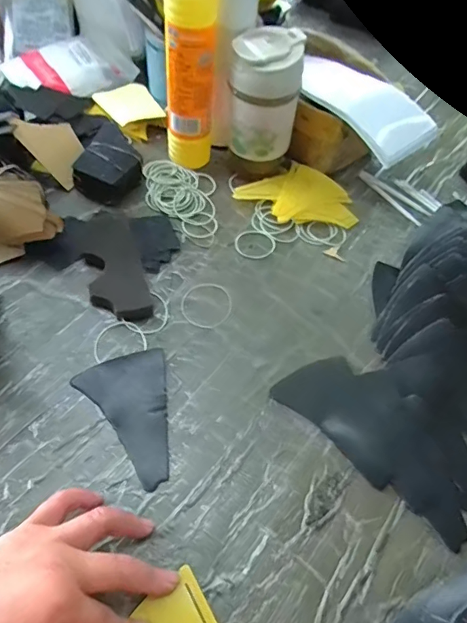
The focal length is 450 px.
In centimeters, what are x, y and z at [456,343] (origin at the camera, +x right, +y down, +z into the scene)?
(21.5, 3.1, 43.7)

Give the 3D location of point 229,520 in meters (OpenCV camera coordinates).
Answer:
(-0.003, 0.166, 0.361)

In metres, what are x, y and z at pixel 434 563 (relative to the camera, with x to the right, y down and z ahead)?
(0.156, 0.196, 0.353)

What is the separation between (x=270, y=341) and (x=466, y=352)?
18.6 cm

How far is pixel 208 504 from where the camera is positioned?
1.201ft

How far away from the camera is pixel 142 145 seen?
603mm

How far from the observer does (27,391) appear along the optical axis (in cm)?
40.6

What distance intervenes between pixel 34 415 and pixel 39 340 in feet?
0.258

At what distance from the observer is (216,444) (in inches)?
15.54

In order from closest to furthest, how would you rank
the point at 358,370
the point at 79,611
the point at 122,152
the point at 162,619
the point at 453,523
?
the point at 79,611 < the point at 162,619 < the point at 453,523 < the point at 358,370 < the point at 122,152

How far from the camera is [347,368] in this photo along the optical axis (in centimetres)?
44.2

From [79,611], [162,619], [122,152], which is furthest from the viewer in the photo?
[122,152]

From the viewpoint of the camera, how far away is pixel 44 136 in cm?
49.8

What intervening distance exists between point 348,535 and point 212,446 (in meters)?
0.129

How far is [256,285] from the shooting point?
0.493 metres

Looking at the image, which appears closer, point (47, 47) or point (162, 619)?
point (162, 619)

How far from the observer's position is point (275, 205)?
54.3cm

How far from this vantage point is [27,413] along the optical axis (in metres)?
0.394

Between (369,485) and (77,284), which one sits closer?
(369,485)

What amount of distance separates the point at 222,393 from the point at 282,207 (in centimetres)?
24.5

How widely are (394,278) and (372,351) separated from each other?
0.100m

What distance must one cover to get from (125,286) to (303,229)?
0.220 m

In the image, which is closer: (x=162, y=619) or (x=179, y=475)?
(x=162, y=619)
